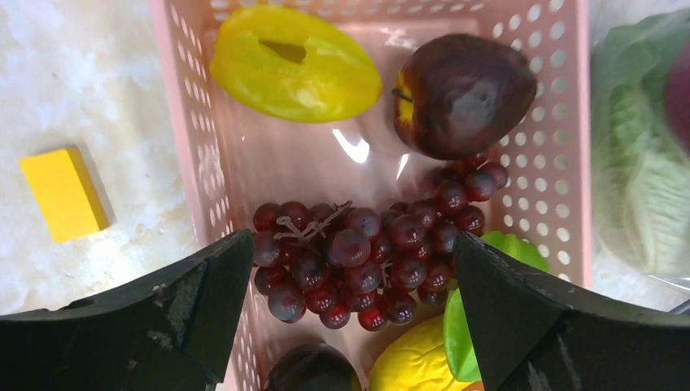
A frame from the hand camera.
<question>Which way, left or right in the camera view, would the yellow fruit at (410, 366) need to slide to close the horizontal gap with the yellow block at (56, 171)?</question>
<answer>left</answer>
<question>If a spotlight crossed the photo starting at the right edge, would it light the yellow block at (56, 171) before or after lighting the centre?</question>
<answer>after</answer>
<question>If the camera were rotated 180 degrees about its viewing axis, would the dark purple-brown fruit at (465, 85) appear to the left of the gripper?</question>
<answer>yes</answer>
